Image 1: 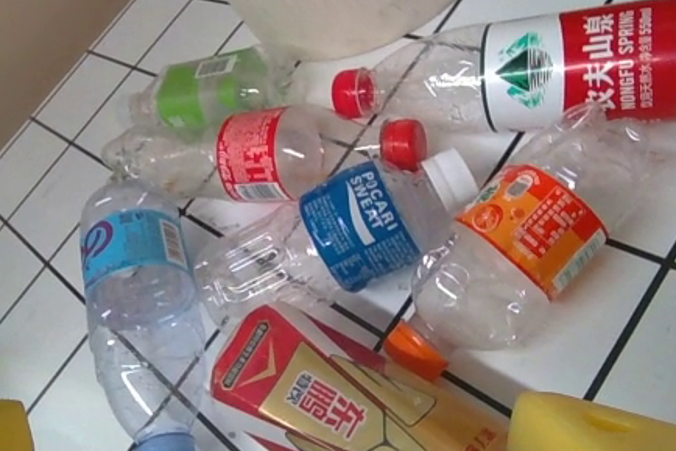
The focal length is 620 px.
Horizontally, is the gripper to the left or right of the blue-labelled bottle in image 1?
right

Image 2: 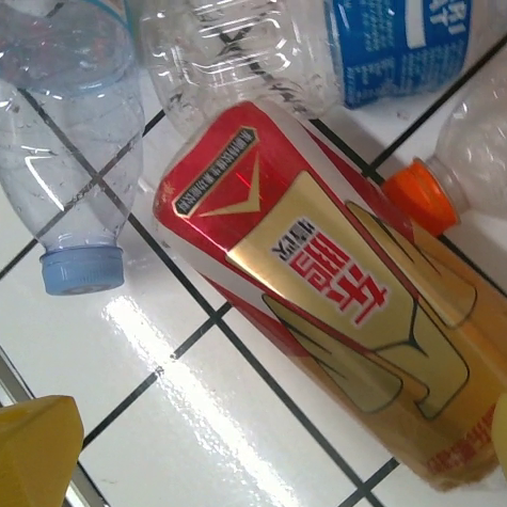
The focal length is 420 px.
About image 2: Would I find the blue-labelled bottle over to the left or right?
right

